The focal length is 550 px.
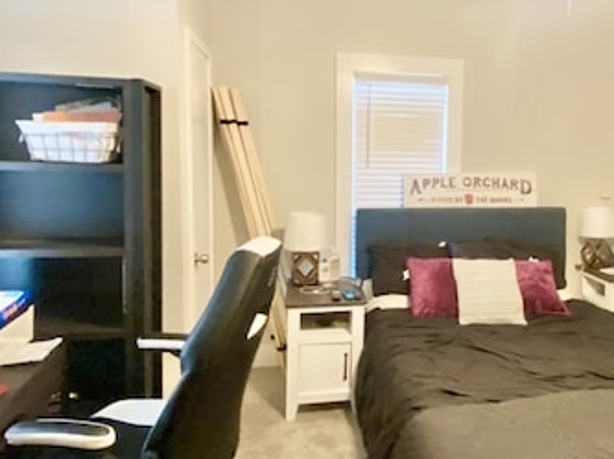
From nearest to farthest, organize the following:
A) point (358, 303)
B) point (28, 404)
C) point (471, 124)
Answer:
point (28, 404) < point (358, 303) < point (471, 124)

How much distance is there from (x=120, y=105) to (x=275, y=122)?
138 cm

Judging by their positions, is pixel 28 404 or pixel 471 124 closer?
pixel 28 404

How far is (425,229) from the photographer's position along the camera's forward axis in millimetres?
3460

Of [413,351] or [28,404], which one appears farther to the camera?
[413,351]

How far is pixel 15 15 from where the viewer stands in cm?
245

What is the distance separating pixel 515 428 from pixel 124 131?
1.77 meters

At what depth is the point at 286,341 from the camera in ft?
10.5

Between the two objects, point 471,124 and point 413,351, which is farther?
point 471,124

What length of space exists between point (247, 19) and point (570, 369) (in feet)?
8.85

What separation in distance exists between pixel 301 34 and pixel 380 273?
1.59 m

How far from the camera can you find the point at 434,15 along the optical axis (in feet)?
11.5

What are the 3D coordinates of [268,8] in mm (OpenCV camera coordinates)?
(-218, -1379, 3449)

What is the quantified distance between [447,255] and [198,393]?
6.95 feet

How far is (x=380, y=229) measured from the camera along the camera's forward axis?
3.47m

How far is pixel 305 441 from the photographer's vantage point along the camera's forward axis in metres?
2.90

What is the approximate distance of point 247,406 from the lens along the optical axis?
331cm

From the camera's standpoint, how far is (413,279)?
3.13m

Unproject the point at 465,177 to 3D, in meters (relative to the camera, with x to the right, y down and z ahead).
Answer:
(1.06, -0.35, 3.52)

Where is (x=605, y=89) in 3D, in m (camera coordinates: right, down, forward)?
(2.15, -1.01, 3.58)

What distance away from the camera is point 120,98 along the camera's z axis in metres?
2.32

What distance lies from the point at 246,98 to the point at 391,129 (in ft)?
3.10

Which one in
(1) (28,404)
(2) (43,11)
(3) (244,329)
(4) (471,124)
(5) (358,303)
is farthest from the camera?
(4) (471,124)
